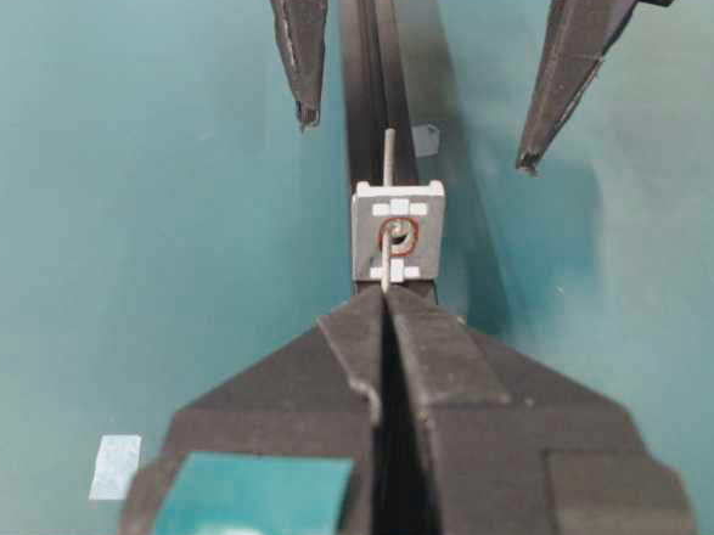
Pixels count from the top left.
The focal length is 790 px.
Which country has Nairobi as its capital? Kenya
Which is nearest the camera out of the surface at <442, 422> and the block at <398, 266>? surface at <442, 422>
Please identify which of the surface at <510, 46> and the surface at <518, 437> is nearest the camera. surface at <518, 437>
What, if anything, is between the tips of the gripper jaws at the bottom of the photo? A thin pale wire
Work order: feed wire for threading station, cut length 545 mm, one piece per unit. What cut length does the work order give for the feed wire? The work order gives a cut length of 545 mm.
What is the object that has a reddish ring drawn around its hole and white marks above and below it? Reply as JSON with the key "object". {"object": "small grey square block"}
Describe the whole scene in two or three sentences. Dark gripper jaws reach up from the bottom of the photo, with a thin pale wire at their tips, in front of a small grey square block with a hole. Behind the block is a dark rail, and two dark pointed tips come down from the top on either side. The background is a teal surface with a small whitish rectangle at the lower left.
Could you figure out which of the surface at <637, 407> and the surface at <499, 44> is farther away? surface at <499, 44>
